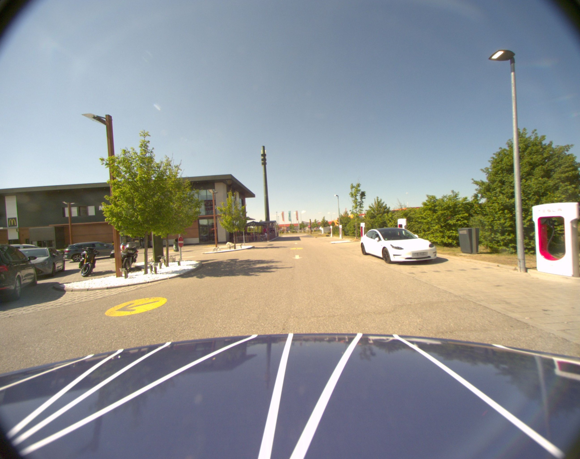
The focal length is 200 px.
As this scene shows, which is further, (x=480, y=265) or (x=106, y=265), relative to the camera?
(x=106, y=265)

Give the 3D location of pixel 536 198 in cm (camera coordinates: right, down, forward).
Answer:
(938, -125, 778)

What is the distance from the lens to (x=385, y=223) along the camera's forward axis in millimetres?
20690

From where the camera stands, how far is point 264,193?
4461 centimetres

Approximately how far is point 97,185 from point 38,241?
12.2m

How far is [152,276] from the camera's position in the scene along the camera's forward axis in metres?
7.34

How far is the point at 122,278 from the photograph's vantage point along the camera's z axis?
7975 mm

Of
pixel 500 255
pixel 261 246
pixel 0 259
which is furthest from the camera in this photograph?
pixel 261 246

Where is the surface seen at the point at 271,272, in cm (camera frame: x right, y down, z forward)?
(-74, 159, 790)

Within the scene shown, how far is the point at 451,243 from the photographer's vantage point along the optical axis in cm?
1090

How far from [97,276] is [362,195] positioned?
21237 millimetres

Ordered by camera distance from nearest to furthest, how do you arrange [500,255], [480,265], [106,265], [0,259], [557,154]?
[0,259], [480,265], [500,255], [557,154], [106,265]

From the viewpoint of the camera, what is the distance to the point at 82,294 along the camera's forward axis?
5.97 meters

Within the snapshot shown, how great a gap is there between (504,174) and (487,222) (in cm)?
465

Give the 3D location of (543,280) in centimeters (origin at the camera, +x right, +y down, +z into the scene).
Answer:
(612, 117, 494)

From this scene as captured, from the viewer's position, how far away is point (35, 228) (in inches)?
1165

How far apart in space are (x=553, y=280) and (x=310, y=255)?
9228mm

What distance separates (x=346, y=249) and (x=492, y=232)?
7.93 meters

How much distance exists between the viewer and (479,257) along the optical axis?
8232 mm

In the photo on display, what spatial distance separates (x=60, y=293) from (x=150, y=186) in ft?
13.7

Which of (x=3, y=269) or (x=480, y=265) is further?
(x=480, y=265)

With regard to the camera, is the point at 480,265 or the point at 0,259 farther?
the point at 480,265

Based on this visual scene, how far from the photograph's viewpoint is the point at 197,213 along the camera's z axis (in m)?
10.3
